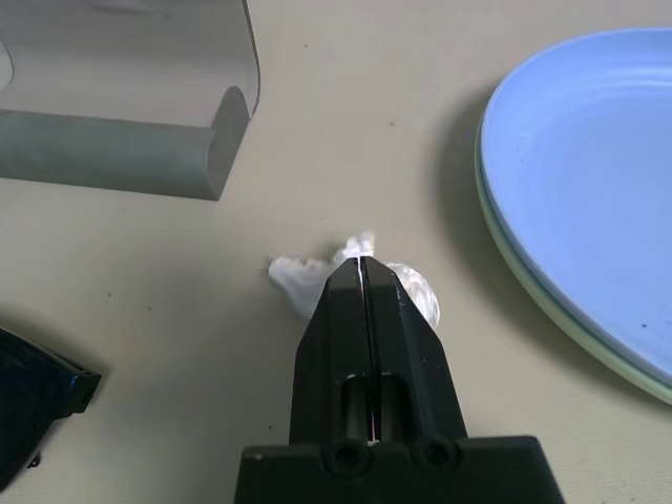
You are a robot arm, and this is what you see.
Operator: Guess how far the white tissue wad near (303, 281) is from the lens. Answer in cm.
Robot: 16.3 cm
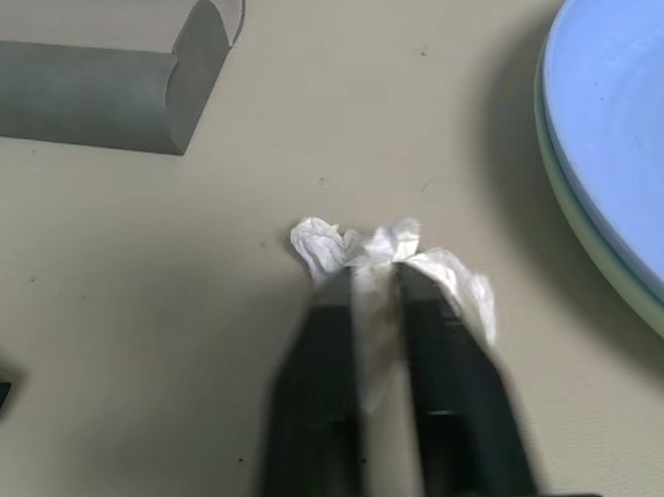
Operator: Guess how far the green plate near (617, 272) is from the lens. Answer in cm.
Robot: 12.7 cm
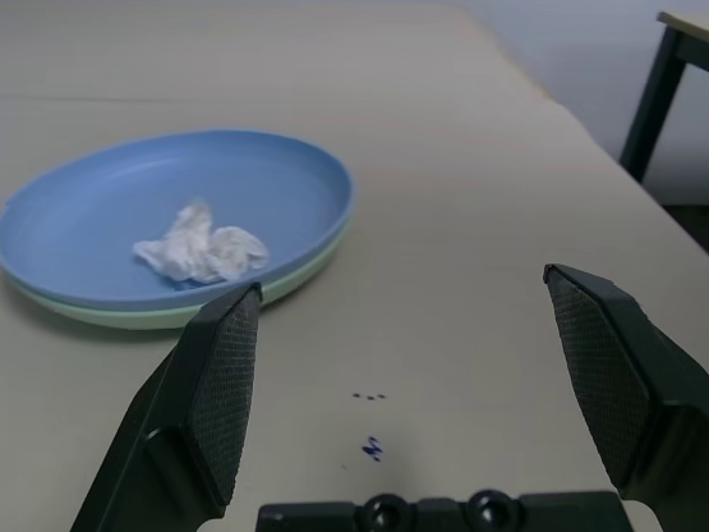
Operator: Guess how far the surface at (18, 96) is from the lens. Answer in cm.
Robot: 48.4 cm
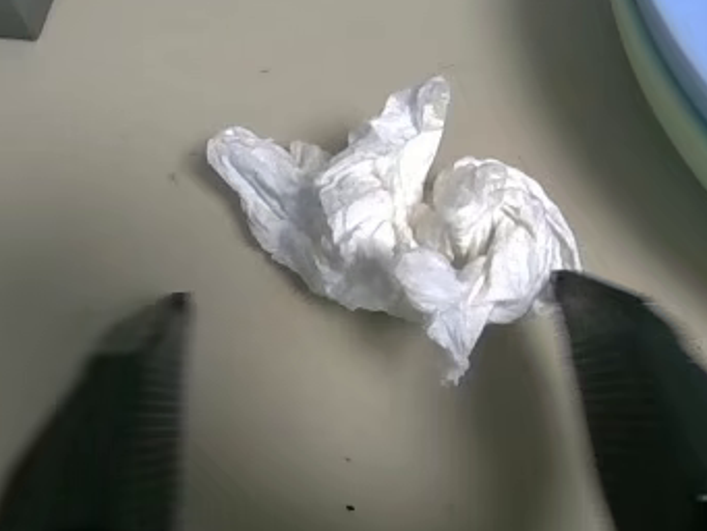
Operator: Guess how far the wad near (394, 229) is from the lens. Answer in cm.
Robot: 13.0 cm
